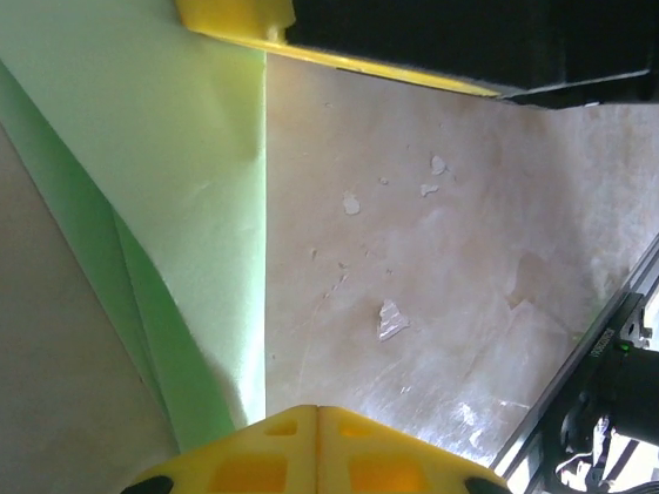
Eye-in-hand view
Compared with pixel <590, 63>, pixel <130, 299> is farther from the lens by 27 mm.
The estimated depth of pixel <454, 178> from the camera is 173 mm.
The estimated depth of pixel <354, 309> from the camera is 138 mm.
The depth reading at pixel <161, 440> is 96 mm.
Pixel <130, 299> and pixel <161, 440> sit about 32 mm from each other.
